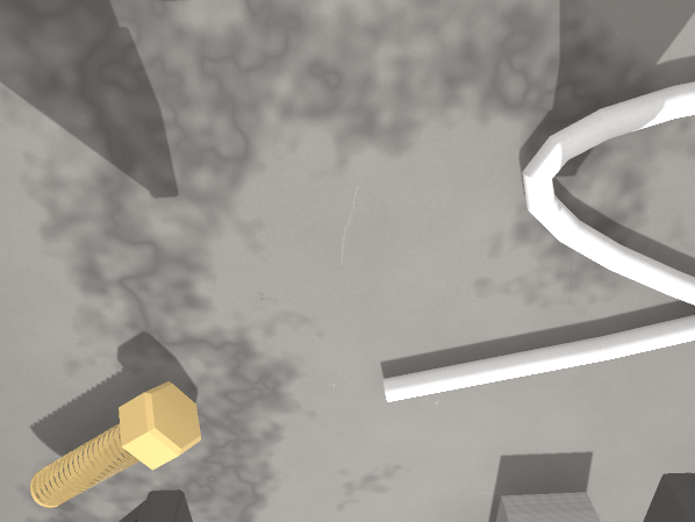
Does the ray from the fingers go within 4 centimetres of point [464, 100]? Return a boolean.
=> false
2 centimetres forward along the gripper axis — would that still leave it short of point [464, 100]? Return a boolean.
=> true
How much do the fingers need to go left or right to get in line with the bolt?
=> 6.6 centimetres left
How much does the wrist need to advance for the fingertips to be even with point [55, 409]?
=> 5.2 centimetres
From the jaws, how far left or right is point [55, 409]?
=> 9.8 centimetres left
Determine whether the gripper is lined up with point [453, 370] to a tolerance of 3.9 centimetres. Return a boolean.
=> true
